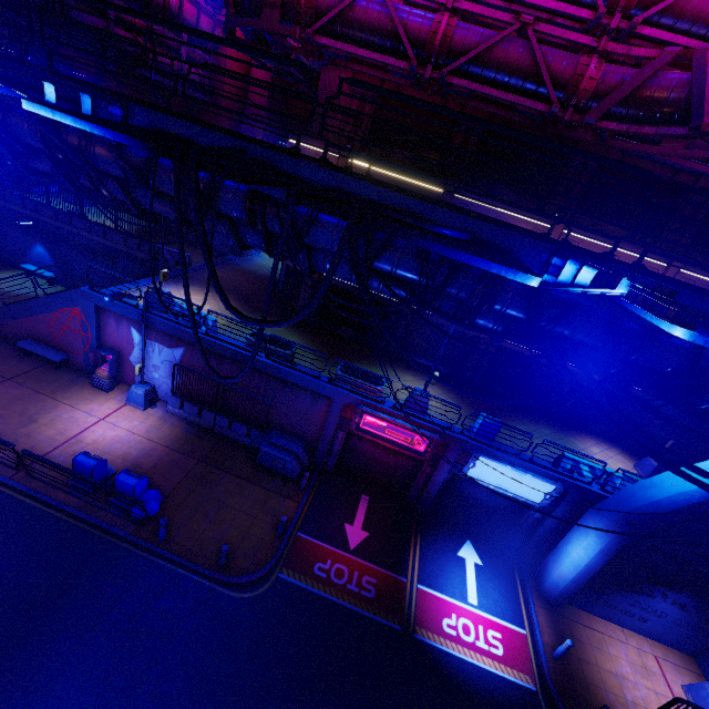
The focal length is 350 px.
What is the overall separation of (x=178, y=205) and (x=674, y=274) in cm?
1923

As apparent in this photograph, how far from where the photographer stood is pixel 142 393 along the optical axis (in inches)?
669

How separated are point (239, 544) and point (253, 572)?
1.14 m

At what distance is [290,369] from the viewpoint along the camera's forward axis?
51.0ft

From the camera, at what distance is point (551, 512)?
15.3 meters

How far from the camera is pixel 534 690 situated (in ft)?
38.9

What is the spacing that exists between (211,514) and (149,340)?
8.70 metres

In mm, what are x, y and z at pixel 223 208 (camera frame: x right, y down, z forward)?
(-2811, -3119, 7590)

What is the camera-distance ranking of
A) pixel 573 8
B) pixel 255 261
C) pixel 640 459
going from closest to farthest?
pixel 573 8 < pixel 640 459 < pixel 255 261

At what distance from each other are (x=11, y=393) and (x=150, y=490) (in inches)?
344

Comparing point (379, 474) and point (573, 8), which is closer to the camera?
point (573, 8)

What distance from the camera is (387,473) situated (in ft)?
57.4

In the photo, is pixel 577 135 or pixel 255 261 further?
pixel 255 261

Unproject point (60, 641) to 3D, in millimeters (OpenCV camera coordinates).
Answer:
(-7927, 7748, 9555)

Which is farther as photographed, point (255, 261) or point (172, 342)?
point (255, 261)

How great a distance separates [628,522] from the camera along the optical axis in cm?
1244

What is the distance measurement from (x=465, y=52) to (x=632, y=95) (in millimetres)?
5531

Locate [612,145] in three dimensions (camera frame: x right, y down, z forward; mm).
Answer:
(9729, -7888, 13391)

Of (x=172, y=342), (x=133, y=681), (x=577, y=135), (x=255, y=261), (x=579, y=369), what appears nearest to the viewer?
(x=579, y=369)

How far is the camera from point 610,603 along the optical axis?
14.3m

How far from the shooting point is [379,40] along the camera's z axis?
1272cm

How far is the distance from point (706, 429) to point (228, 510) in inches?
837

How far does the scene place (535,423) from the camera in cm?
1853
